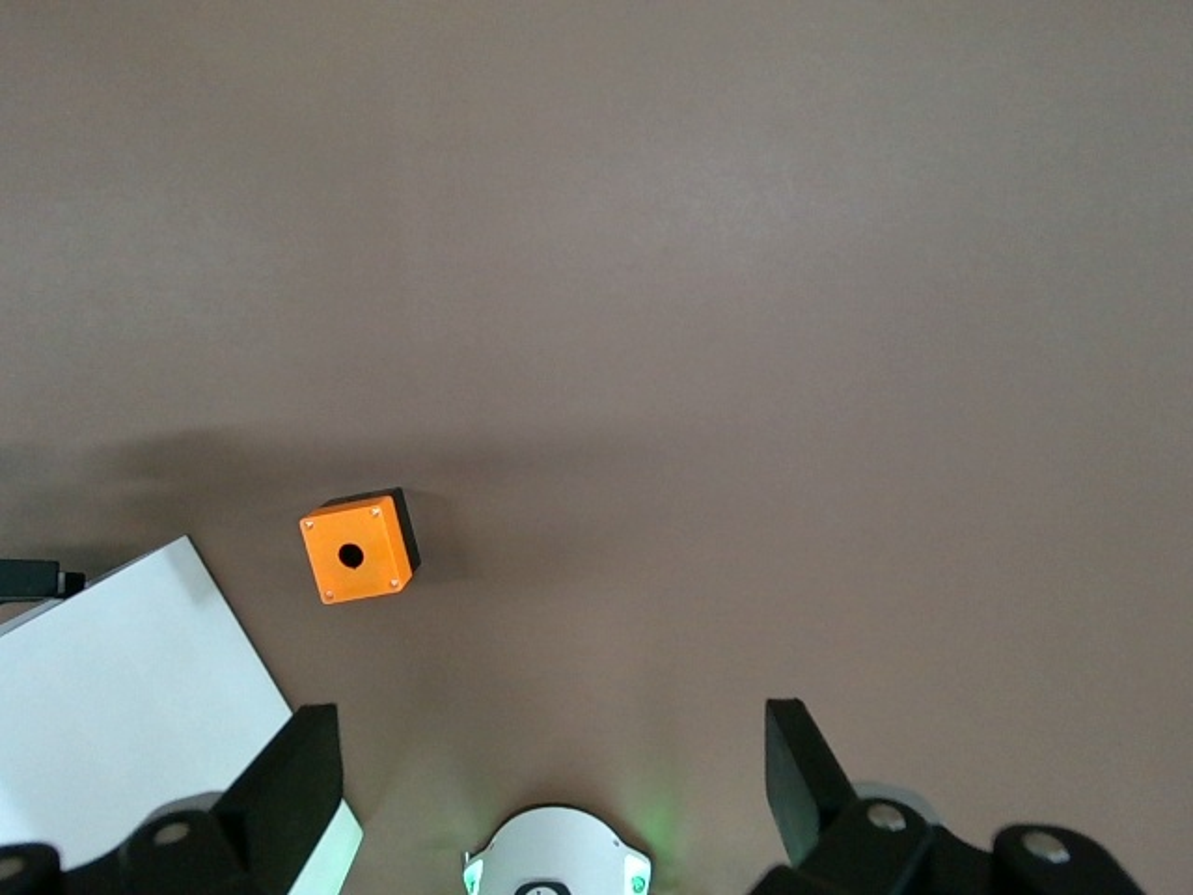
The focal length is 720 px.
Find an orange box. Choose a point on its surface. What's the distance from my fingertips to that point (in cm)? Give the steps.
Where the fingertips would meet: at (553, 713), depth ≈ 16.4 cm
Orange box: at (362, 550), depth ≈ 60.3 cm
Ahead = object depth - fingertip depth = 60.3 - 16.4 = 43.9 cm
Right of the fingertips ≈ -18.9 cm
Down from the fingertips ≈ 2.4 cm
Total distance = √(ahead² + right² + down²) = √(43.9² + (-18.9)² + 2.4²) = 47.9 cm
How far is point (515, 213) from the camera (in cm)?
60.4
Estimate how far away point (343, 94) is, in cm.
58.9
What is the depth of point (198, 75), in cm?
58.9
